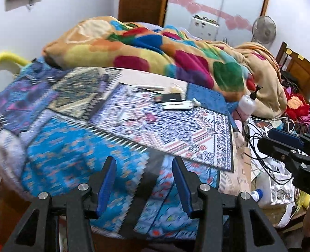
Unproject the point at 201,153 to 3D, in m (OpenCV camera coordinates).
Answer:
(0.097, 0.056, 0.278)

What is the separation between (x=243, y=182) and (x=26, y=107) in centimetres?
57.0

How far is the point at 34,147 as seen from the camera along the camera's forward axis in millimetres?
218

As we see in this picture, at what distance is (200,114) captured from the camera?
0.353 metres

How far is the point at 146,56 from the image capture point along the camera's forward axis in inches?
18.92

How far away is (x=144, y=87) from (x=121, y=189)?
264 millimetres

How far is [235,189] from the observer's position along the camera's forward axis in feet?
0.766

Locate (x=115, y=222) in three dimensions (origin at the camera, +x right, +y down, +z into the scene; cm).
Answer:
(-7.8, 20.2, 23.7)

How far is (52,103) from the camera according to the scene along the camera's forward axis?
0.306 metres

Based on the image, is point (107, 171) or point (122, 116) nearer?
point (107, 171)

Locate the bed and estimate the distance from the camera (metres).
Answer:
[75, 151], 0.237 metres

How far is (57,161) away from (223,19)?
2.392 meters

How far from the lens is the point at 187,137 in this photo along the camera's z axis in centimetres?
29.8

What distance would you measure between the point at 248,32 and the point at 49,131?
2.581m

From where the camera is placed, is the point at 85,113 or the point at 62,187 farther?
the point at 85,113

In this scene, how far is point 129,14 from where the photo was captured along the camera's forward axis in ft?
6.771

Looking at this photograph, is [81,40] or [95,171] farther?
[81,40]

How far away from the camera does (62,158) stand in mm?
228
